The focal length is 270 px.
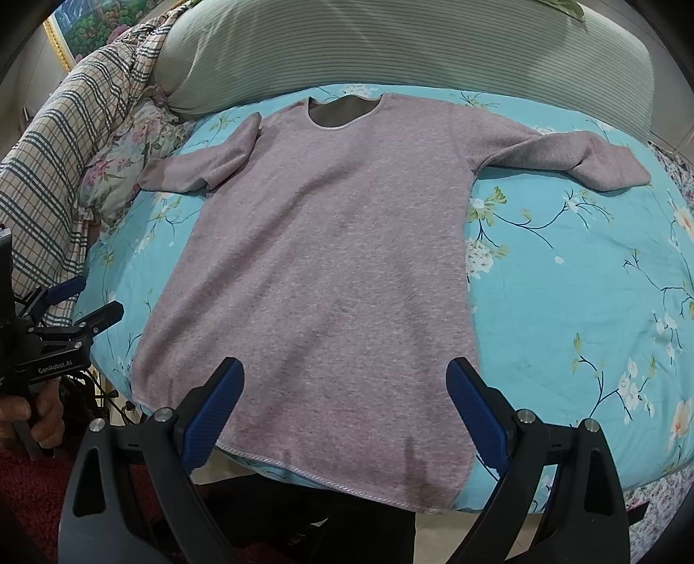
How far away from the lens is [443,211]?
11.25 inches

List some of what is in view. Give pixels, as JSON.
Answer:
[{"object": "turquoise floral cushion", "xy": [577, 282]}]

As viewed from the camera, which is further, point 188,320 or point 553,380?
point 188,320

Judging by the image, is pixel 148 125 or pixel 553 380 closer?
pixel 553 380

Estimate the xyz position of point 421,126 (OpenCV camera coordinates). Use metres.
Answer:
(0.122, -0.255, 0.361)

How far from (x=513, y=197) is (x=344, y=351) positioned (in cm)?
28.2

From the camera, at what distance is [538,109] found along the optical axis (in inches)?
13.54

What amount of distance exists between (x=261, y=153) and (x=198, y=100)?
0.411m

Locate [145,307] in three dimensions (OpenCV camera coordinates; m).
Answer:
(-0.312, 0.036, 0.327)

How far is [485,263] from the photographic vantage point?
0.253 m

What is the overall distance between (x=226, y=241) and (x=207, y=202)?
137mm

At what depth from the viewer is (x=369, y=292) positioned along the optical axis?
265 mm

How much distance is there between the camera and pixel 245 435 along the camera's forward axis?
0.217m

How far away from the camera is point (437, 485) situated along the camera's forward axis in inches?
6.38

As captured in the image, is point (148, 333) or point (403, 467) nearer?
point (403, 467)

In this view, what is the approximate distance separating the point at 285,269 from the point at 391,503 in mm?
257

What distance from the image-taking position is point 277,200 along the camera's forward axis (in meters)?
0.340

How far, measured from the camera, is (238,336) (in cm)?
25.6
